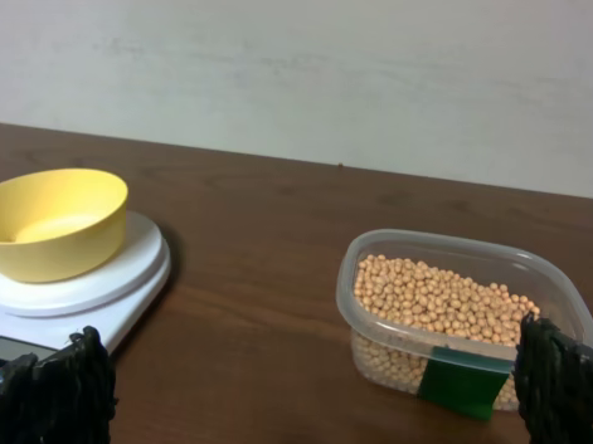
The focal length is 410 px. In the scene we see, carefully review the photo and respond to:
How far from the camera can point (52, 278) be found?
0.993ft

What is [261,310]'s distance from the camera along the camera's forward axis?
0.349 m

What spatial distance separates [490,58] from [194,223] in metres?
0.420

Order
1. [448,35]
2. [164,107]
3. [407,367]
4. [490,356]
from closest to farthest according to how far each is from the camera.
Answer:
1. [490,356]
2. [407,367]
3. [448,35]
4. [164,107]

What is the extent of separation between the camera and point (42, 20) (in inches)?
23.82

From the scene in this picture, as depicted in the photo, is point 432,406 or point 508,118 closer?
point 432,406

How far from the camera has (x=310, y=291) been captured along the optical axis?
373 mm

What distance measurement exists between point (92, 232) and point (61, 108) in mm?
482

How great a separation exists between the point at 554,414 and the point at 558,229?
1.595 ft

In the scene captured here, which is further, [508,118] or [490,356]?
[508,118]

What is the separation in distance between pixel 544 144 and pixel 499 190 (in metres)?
0.084

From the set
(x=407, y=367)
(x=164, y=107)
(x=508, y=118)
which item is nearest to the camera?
(x=407, y=367)

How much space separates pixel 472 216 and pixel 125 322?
1.348 ft

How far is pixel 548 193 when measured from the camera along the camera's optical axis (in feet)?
1.901

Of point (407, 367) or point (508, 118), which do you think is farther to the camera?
point (508, 118)

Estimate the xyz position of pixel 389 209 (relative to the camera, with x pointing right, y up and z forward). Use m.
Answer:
(0.117, 0.016, 0.513)

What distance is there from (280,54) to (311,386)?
0.444 m

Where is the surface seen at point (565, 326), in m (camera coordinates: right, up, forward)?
(0.177, -0.069, 0.263)

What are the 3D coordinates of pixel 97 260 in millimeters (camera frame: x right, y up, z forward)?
(-155, -30, 320)

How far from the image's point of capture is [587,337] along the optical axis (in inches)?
9.34

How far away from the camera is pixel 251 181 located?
1.846 feet

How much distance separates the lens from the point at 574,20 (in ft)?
1.554

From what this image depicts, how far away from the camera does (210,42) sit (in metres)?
0.572
